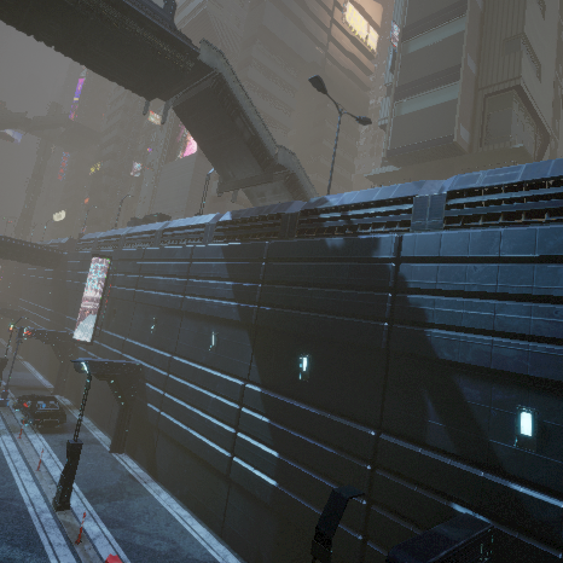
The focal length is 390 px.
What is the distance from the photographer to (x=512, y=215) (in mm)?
10935

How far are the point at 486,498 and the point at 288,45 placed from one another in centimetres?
5493

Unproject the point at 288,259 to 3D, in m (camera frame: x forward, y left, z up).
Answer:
(15.63, -0.22, 0.94)

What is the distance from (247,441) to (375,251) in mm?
8673

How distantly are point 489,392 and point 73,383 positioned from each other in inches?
1159

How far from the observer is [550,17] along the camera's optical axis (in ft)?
118

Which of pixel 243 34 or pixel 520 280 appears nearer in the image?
pixel 520 280

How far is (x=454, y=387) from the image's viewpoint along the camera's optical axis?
10719mm

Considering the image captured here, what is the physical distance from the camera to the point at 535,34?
1289 inches

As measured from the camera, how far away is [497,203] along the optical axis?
445 inches

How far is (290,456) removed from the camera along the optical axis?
13.7m

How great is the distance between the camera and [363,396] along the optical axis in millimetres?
12457

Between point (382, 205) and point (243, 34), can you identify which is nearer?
point (382, 205)

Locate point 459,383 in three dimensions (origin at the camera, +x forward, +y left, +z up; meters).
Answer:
(10.66, -4.58, -2.61)

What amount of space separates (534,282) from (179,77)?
60.0 ft

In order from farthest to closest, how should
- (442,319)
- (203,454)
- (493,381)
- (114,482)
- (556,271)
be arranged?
1. (114,482)
2. (203,454)
3. (442,319)
4. (493,381)
5. (556,271)

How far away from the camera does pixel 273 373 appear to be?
15202mm

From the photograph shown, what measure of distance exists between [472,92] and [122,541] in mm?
36755

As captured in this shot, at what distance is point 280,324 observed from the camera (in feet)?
49.7

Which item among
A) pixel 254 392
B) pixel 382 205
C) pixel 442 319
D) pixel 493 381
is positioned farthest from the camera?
pixel 254 392

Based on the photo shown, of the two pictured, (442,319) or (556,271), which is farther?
(442,319)

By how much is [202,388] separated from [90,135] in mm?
70310

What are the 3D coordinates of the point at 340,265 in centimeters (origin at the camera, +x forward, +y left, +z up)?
(1374, -200, 61)
